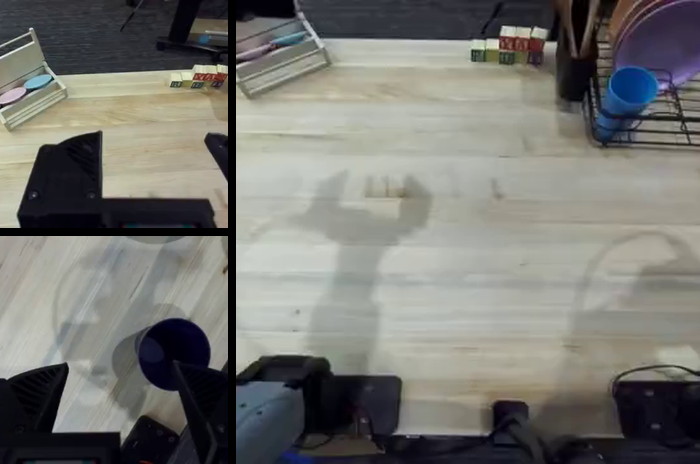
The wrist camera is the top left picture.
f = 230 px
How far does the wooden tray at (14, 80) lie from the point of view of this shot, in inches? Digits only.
24.7
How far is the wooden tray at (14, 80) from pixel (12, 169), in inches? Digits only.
9.7
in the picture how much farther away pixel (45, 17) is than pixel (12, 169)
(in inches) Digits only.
68.4
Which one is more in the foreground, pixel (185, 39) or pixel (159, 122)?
pixel (159, 122)
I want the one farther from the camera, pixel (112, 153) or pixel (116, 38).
pixel (116, 38)
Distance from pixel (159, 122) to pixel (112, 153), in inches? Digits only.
6.2
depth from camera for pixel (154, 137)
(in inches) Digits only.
23.6
